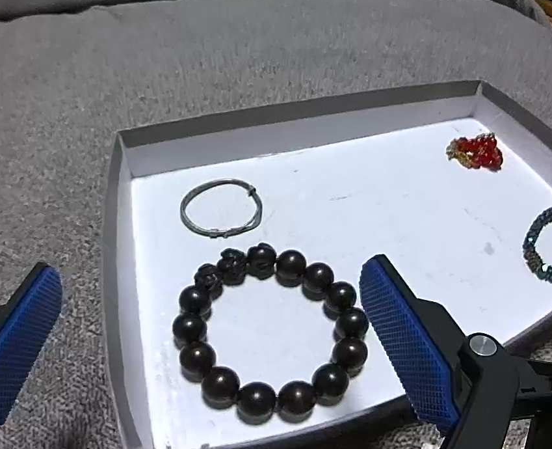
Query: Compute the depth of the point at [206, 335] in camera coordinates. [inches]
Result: 6.7 inches
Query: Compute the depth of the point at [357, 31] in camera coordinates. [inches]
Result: 18.5 inches
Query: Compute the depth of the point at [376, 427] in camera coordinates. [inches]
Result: 5.5 inches
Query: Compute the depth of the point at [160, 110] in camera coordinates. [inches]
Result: 12.3 inches
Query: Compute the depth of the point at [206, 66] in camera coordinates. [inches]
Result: 14.8 inches
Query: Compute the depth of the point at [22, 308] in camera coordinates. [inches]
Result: 3.3 inches
